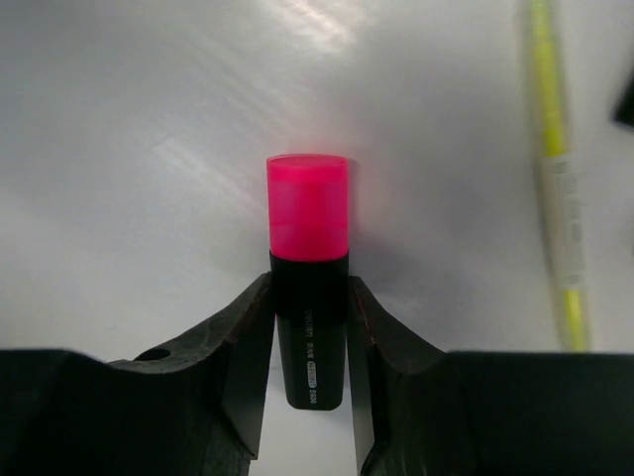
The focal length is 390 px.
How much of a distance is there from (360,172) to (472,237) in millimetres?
46

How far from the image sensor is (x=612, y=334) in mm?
147

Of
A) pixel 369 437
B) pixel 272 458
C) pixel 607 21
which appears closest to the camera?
pixel 369 437

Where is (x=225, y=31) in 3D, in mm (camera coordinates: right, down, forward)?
(-31, -63, 120)

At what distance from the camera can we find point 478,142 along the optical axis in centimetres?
12.5

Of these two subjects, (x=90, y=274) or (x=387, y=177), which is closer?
(x=387, y=177)

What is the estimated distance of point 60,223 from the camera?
152 millimetres

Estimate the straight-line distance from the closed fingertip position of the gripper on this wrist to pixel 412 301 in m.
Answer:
0.04

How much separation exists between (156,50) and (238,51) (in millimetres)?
27

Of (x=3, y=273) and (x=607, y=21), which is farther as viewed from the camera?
(x=3, y=273)

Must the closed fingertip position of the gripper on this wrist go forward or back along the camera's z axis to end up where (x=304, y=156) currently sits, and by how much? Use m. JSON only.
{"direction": "back", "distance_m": 0.020}

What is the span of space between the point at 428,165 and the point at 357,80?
36mm

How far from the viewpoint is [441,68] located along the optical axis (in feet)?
0.39

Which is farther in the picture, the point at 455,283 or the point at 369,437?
the point at 455,283

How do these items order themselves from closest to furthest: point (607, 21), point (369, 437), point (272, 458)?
point (369, 437) < point (607, 21) < point (272, 458)

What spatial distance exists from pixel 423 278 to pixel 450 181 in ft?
0.12

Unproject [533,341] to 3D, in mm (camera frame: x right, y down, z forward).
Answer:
(81, 42, 151)

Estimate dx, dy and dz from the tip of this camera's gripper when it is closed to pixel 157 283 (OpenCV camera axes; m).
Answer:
(-0.063, 0.000, 0.008)

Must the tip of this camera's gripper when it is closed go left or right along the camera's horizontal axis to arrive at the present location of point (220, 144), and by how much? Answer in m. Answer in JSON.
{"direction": "left", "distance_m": 0.030}

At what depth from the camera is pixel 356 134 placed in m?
0.13

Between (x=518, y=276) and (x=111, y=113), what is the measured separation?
0.16 metres

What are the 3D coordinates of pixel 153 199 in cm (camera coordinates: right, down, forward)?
(-6.4, -1.3, 14.4)

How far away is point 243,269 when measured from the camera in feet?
0.50

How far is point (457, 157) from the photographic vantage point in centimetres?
12.8

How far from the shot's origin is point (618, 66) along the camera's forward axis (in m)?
0.11

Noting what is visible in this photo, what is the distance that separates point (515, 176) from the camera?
12.8 cm

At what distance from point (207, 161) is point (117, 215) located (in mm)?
44
